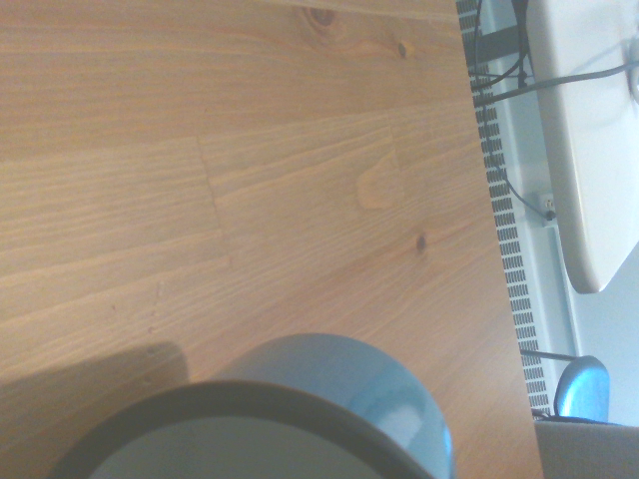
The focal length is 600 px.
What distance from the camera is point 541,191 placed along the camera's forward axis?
6.234ft

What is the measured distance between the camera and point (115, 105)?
0.174 metres

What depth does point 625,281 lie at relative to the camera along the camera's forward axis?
1.776 meters

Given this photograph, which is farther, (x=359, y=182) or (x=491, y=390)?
(x=491, y=390)

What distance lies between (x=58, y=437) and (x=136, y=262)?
0.050 metres

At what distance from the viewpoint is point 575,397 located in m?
1.505

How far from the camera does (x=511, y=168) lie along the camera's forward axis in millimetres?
1943

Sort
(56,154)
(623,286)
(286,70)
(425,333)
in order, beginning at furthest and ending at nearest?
(623,286), (425,333), (286,70), (56,154)

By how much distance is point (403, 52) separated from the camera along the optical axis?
31.7 centimetres

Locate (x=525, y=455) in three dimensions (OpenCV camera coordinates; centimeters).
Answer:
(13.5, 13.5, 39.4)

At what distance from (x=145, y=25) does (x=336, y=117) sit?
0.323ft

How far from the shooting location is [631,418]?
1.851 m

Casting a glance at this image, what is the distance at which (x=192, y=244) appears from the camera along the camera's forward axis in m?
0.191

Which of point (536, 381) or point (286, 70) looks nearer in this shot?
point (286, 70)

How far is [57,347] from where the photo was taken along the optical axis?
0.154 metres

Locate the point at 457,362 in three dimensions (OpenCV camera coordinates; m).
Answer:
(0.077, 0.064, 0.332)

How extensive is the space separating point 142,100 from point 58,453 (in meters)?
0.101

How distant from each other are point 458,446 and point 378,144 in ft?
0.541

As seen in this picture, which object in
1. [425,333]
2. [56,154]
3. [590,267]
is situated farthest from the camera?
[590,267]

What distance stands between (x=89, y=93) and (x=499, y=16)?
161.5cm

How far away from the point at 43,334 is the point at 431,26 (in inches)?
11.00

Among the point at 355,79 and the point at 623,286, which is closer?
the point at 355,79

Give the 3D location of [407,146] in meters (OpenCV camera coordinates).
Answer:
(0.047, -0.052, 0.311)
